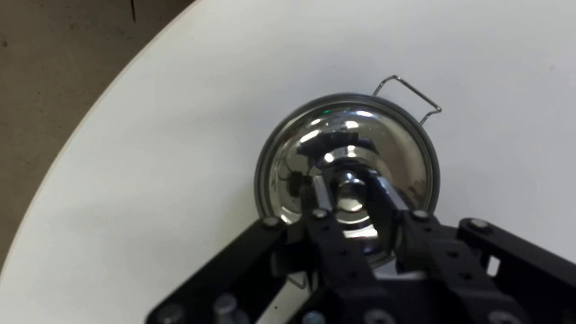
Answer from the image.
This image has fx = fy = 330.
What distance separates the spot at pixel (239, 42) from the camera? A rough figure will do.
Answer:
The depth is 210 millimetres.
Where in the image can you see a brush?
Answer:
I can't find the brush in this picture.
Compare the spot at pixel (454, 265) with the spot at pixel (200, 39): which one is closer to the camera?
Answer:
The nearer one is the spot at pixel (454, 265).
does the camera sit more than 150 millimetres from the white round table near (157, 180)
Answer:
Yes
